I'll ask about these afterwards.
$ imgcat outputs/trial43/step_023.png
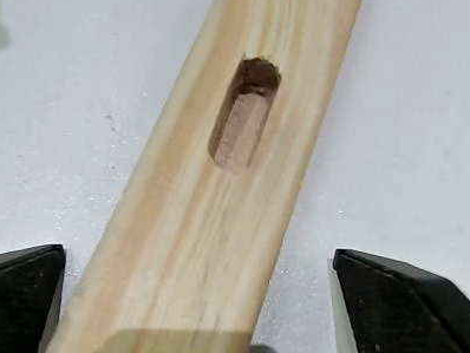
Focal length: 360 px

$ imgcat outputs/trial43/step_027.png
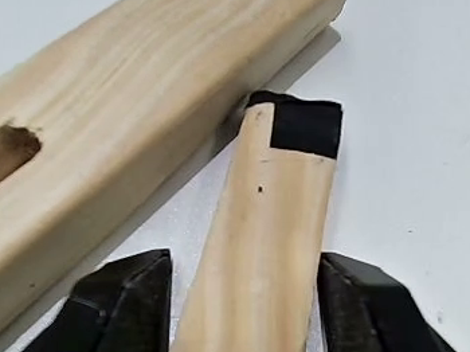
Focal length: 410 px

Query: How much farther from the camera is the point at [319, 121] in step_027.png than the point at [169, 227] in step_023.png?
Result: 2.7 cm
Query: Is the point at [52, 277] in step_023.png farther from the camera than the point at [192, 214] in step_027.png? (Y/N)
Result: N
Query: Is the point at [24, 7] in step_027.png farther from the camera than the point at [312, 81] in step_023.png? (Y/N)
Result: Y
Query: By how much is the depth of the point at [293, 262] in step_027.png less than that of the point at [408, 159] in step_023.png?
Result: 2.6 cm
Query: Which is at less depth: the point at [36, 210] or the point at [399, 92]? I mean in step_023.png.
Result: The point at [36, 210]
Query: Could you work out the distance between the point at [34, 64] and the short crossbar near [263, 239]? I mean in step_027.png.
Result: 6.9 cm
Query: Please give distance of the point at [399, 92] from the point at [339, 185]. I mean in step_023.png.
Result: 3.8 cm
